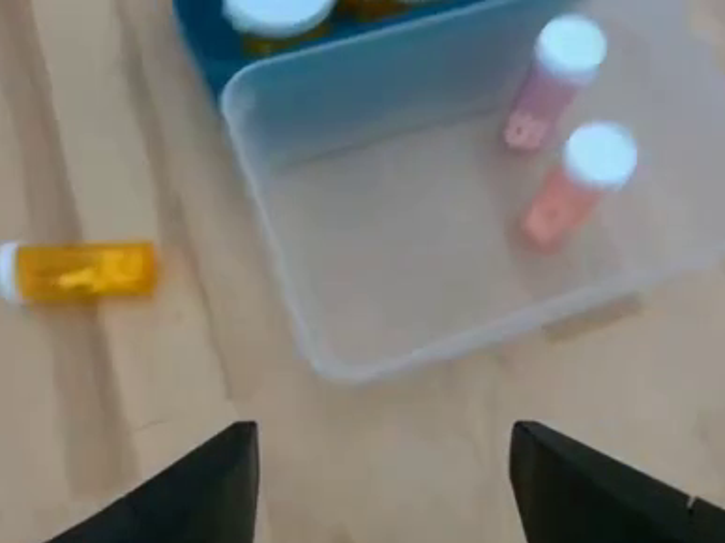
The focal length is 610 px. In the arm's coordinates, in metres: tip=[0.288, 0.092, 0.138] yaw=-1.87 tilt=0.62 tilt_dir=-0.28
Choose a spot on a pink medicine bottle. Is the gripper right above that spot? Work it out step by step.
Pink medicine bottle: pixel (591, 175)
Spot straight below the gripper: (354, 475)
Error right in the picture ≈ 0.086 m
Error up in the picture ≈ 0.106 m
Picture right, in the arm's axes = (cos(yaw), sin(yaw)) = (cos(-1.87), sin(-1.87)) = (-0.295, -0.956)
Picture up, in the arm's axes = (-sin(yaw), cos(yaw)) = (0.956, -0.295)
Move = error right × picture right + error up × picture up = 0.086 × (-0.295, -0.956) + 0.106 × (0.956, -0.295) = (0.076, -0.113) m
New position = tip + move = (0.288, 0.092) + (0.076, -0.113) = (0.364, -0.021) m
Length of the move = √(0.076² + (-0.113)²) = 0.136 m
Lined up (within 0.02 m)? 0.136 ≥ 0.02, so no
